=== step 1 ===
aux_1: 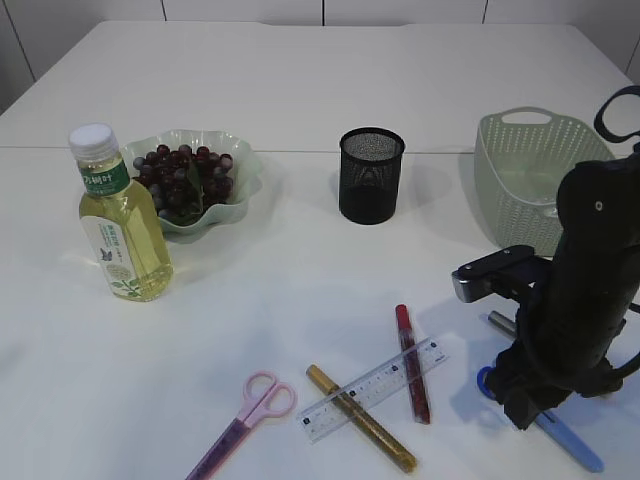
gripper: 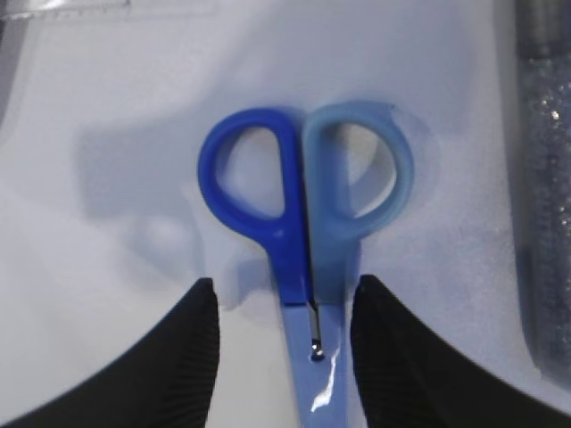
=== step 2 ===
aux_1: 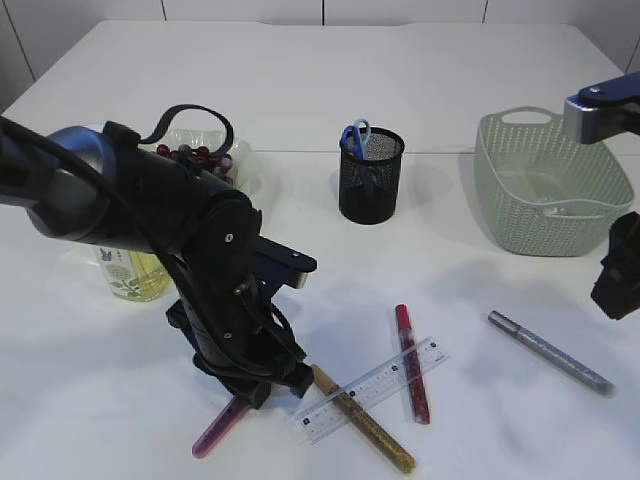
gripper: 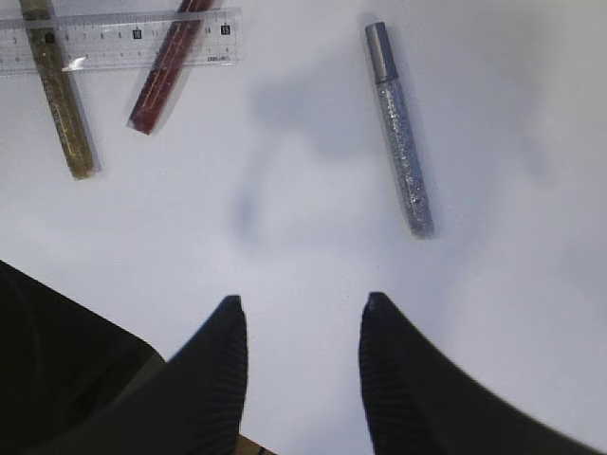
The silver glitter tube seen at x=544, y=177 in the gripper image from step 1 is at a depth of 10.1 centimetres.
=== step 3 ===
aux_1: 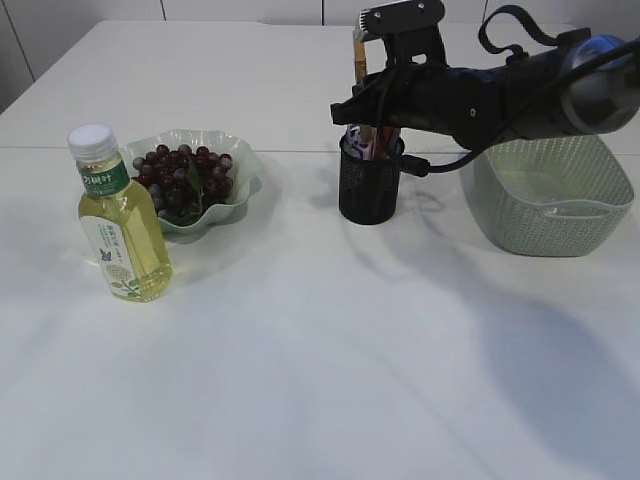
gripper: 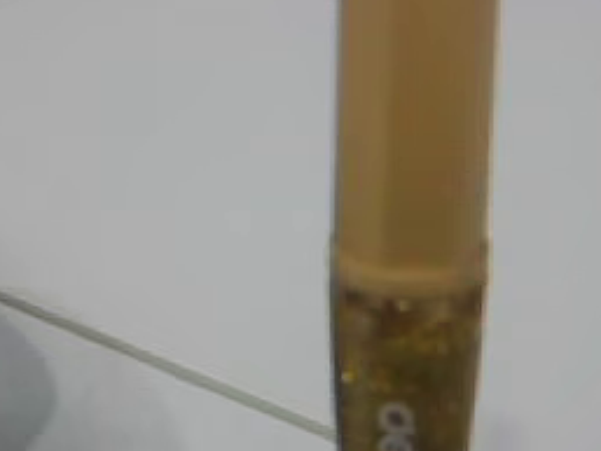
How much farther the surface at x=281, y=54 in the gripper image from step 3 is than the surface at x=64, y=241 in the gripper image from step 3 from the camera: 9.7 centimetres.
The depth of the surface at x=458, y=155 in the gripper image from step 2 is 28.5 centimetres.
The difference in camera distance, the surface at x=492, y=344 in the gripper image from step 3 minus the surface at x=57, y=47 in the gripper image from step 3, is -15.5 centimetres.
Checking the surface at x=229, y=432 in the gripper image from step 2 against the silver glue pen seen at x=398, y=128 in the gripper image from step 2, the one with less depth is the surface at x=229, y=432 in the gripper image from step 2.
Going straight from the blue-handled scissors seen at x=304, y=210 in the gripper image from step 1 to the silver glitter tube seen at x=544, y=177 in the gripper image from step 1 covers 5.6 centimetres.
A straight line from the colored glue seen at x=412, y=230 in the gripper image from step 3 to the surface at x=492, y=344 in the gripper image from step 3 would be 29.5 centimetres long.
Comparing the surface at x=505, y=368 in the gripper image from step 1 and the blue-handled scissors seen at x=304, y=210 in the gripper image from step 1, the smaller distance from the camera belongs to the blue-handled scissors seen at x=304, y=210 in the gripper image from step 1.
